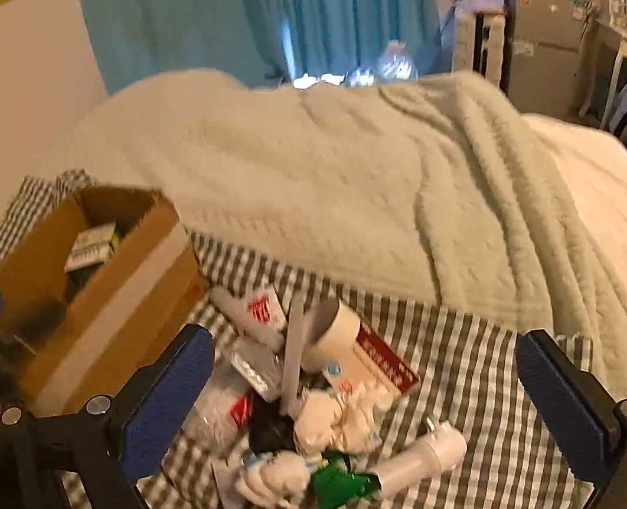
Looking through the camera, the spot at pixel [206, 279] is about 48.2 cm away.
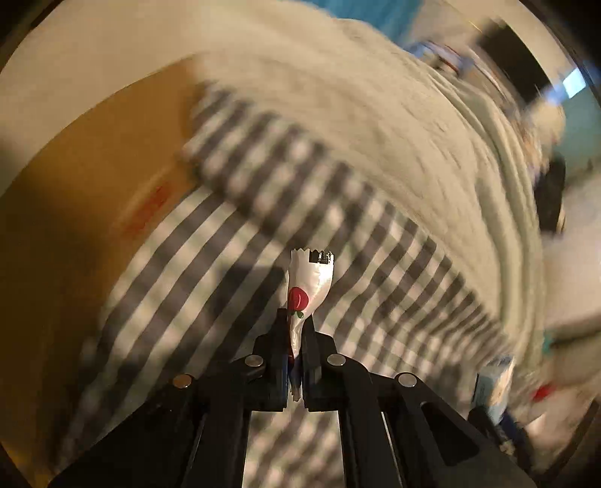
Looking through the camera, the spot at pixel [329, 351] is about 8.5 cm away.
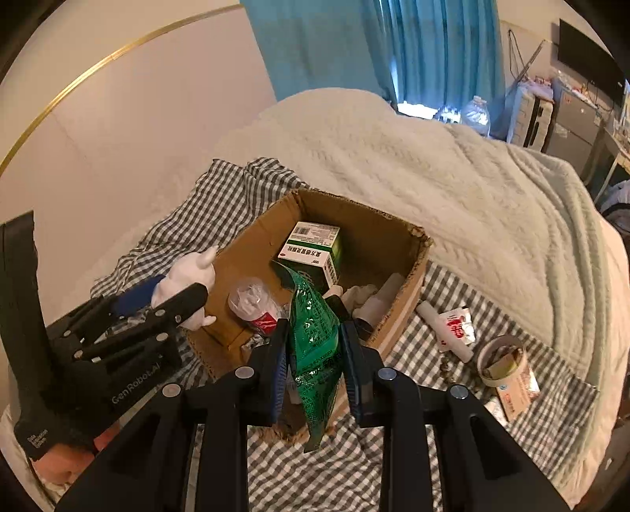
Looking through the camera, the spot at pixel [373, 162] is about 53.3 cm away.
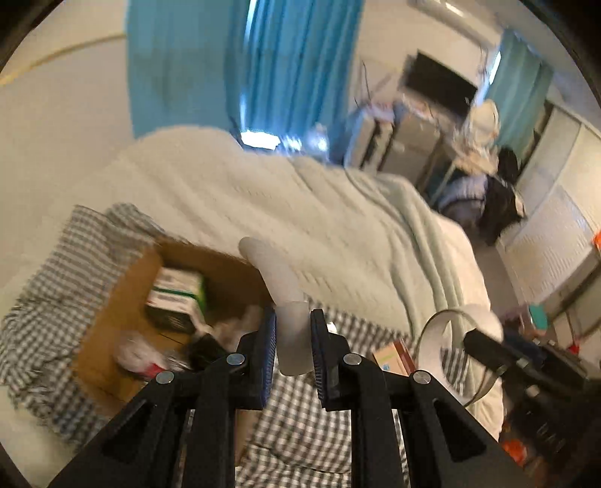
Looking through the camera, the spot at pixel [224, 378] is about 6.6 cm away.
